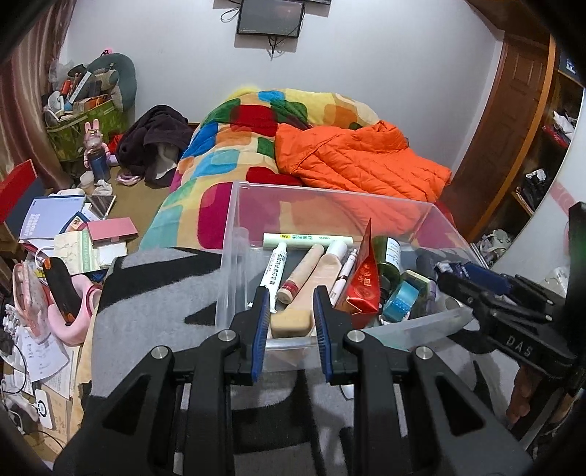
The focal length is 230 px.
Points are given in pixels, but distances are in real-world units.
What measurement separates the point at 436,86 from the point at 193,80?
1938mm

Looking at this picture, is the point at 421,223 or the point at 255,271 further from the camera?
the point at 421,223

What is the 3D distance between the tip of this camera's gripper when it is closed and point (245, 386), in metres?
0.087

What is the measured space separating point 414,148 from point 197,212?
210.4 centimetres

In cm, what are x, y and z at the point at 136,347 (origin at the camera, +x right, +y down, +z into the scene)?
(-13.2, 9.3, 13.7)

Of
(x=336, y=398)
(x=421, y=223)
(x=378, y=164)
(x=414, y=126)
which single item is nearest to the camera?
(x=336, y=398)

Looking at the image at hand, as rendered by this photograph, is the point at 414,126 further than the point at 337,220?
Yes

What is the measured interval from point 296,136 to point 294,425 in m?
0.631

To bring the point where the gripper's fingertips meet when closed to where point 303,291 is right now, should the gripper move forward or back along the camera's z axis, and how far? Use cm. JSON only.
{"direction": "forward", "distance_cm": 7.2}

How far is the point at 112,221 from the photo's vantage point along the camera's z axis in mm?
494

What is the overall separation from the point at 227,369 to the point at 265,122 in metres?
0.733

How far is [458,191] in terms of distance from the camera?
190.2 centimetres

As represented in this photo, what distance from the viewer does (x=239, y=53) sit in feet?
3.630

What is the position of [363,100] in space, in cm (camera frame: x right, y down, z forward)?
(54.6, -105.7, 146.2)

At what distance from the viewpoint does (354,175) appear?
500 mm

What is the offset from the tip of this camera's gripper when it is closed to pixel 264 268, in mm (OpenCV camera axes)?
(-30, -2, 101)

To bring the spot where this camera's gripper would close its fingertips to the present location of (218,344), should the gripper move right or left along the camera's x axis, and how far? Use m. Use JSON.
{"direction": "left", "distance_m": 0.027}

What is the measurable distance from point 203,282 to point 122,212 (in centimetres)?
64.2

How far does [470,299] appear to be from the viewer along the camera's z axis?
0.408 feet

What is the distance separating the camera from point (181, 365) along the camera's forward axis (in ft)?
0.207

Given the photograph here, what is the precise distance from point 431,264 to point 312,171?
35.1 centimetres

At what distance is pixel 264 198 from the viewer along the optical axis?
224mm

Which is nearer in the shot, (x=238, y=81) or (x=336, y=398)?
(x=336, y=398)

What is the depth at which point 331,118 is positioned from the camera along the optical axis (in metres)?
0.749

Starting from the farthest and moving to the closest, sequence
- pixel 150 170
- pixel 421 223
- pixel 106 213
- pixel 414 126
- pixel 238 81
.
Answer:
pixel 414 126 → pixel 238 81 → pixel 150 170 → pixel 106 213 → pixel 421 223

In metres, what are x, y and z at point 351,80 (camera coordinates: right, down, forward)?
(0.432, -1.157, 1.329)

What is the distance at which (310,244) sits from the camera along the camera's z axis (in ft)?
0.825
